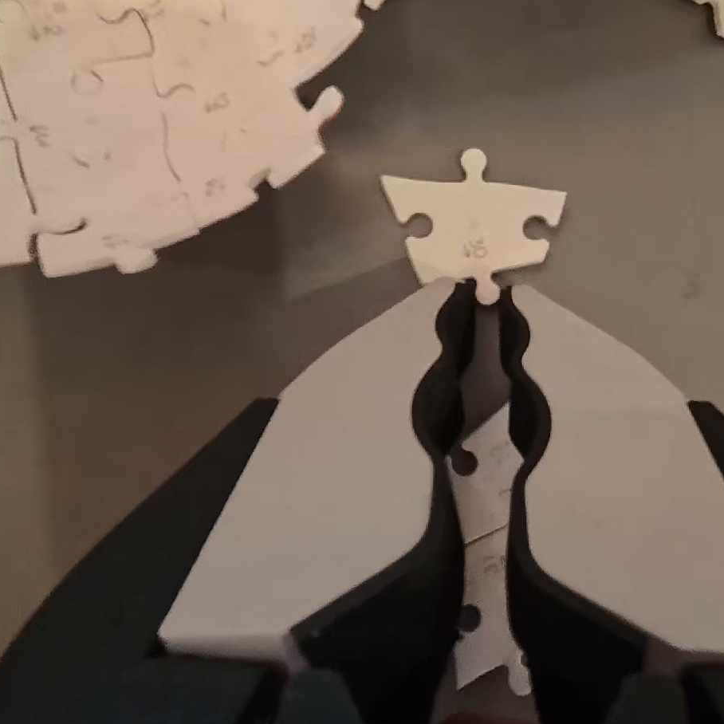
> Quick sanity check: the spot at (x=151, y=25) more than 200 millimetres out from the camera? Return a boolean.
false
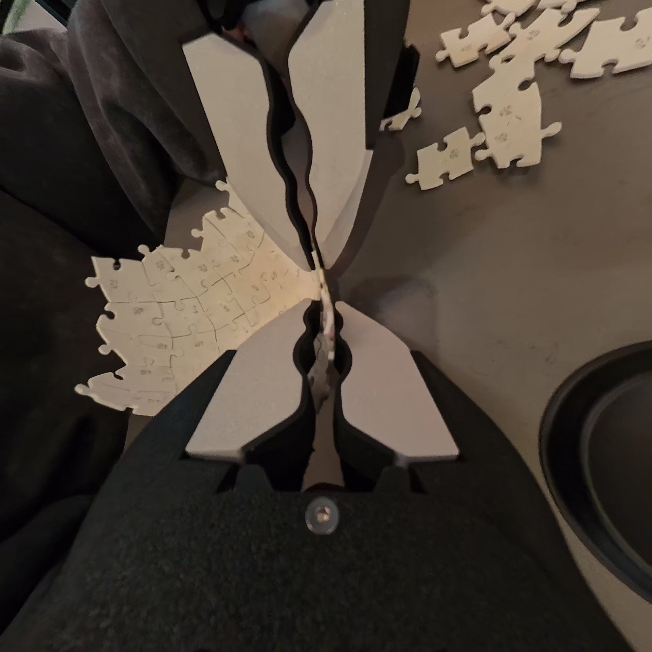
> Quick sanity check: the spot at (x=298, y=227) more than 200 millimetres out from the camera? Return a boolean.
false
